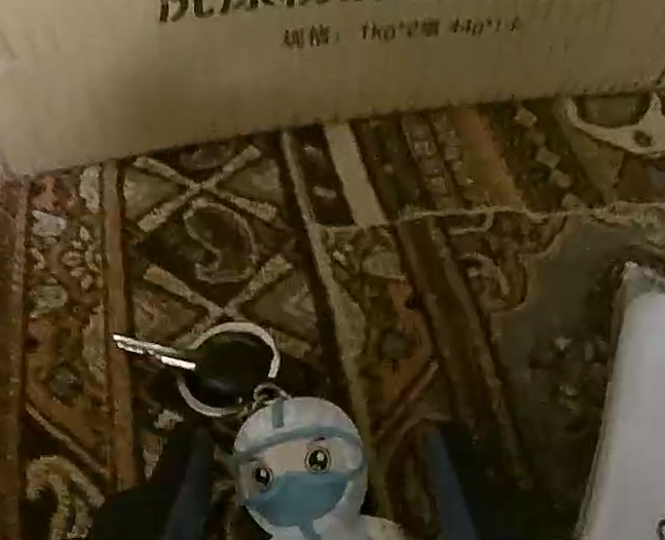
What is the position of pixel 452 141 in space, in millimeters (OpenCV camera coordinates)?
(37, -40, 191)

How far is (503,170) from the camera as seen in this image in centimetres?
18.6

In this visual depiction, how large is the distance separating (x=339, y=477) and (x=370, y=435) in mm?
29

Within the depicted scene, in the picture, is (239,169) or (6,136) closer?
(6,136)

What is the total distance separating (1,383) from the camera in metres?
0.135

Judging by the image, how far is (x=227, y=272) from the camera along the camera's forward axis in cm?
15.8

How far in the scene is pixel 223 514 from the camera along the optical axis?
0.124 meters

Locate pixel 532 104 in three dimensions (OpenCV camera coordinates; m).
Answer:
(0.070, -0.058, 0.207)

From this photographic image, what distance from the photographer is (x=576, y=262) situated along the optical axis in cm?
16.9

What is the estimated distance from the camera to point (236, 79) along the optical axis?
16.1cm

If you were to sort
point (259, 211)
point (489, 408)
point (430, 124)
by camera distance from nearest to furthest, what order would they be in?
point (489, 408)
point (259, 211)
point (430, 124)

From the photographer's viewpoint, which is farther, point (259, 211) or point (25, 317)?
point (259, 211)

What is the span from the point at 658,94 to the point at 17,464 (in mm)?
249

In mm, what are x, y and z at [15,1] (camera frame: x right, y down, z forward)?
(-70, -61, 120)

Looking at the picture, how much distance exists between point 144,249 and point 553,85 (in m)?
0.142

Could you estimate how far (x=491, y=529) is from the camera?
0.083 metres

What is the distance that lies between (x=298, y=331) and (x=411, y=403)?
3.2 centimetres

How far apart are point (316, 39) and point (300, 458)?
4.14 inches

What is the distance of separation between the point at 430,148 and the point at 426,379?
0.248ft

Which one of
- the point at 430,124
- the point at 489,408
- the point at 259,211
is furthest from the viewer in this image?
the point at 430,124

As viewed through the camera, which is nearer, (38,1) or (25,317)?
(38,1)

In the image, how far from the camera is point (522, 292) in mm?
162

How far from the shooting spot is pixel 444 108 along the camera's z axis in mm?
198
